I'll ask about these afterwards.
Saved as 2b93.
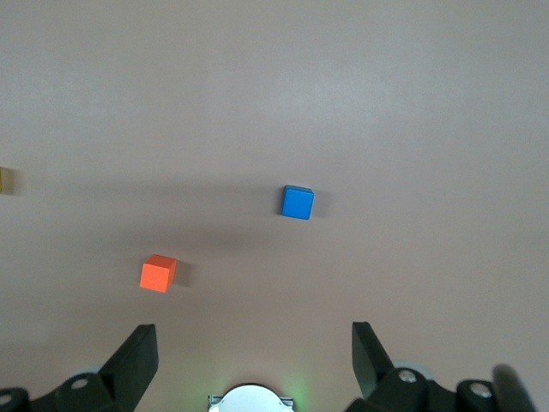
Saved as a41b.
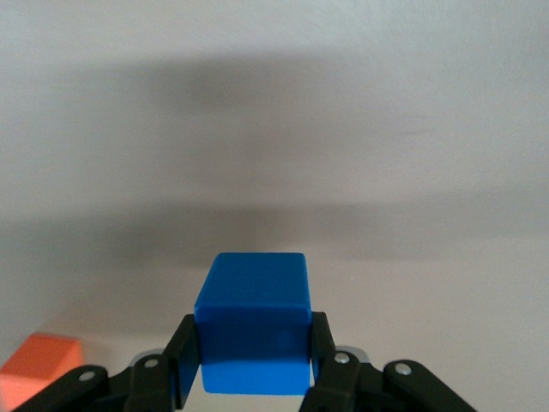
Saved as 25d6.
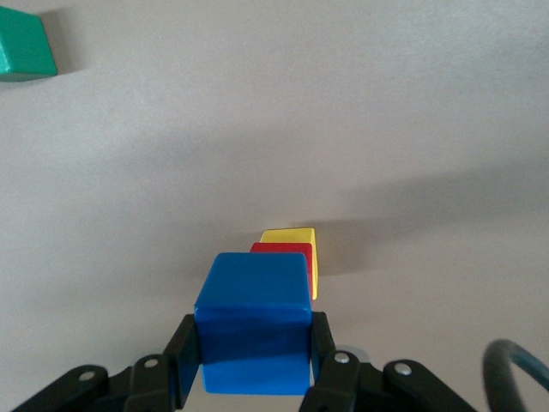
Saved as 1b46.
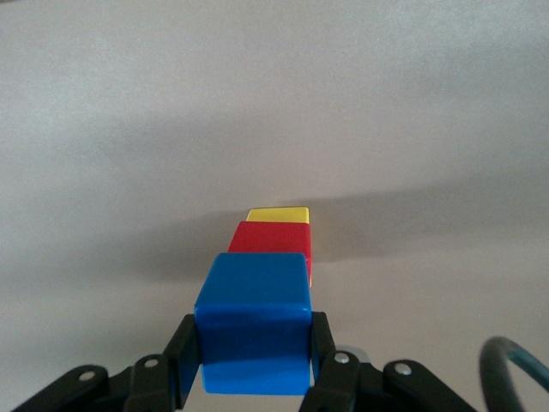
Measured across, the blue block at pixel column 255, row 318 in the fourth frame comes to 5 cm.
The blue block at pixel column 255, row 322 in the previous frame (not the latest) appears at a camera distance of 14 cm.
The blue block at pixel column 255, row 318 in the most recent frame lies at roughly 14 cm from the camera.
